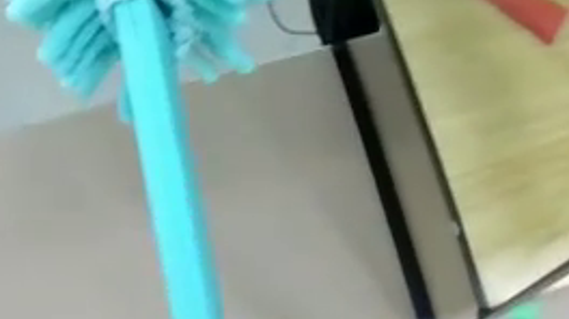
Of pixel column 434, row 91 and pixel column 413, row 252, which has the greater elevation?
pixel column 434, row 91
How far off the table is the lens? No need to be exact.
46 centimeters
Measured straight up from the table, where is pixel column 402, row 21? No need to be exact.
16 centimeters
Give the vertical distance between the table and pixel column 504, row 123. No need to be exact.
16 centimeters
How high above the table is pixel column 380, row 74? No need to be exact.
0 centimeters
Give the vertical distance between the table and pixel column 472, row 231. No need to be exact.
16 centimeters
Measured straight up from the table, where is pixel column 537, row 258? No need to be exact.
16 centimeters
